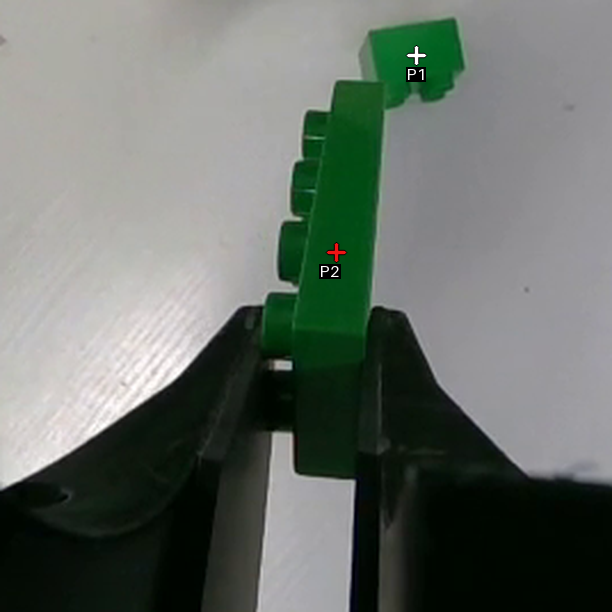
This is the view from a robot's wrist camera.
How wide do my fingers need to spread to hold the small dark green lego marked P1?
about 34 millimeters
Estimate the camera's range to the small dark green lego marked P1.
about 310 millimeters
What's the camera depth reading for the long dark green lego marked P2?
about 132 millimeters
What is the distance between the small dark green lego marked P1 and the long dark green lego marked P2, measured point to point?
about 191 millimeters
